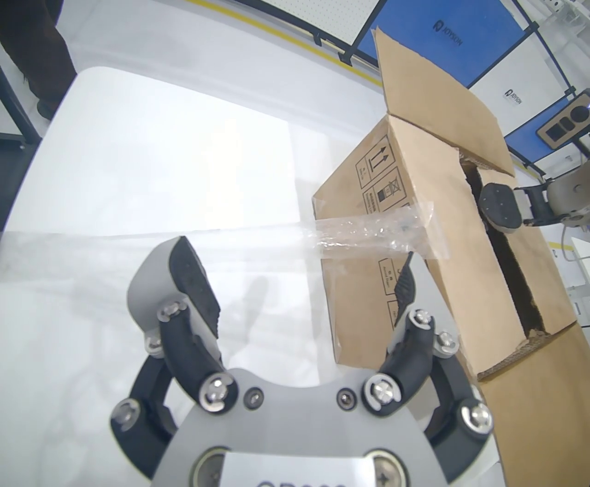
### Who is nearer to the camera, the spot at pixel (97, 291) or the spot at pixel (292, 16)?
The spot at pixel (97, 291).

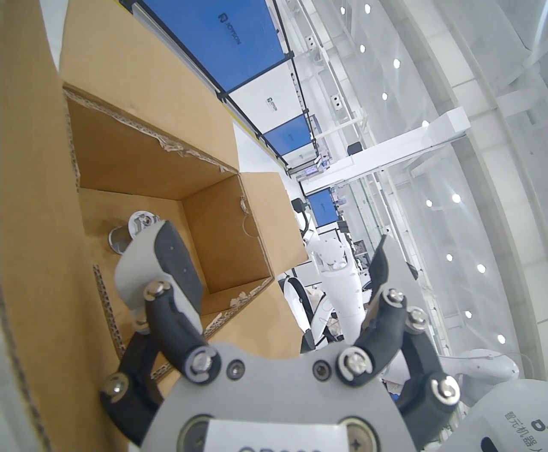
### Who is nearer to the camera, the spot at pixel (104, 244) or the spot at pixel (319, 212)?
The spot at pixel (104, 244).

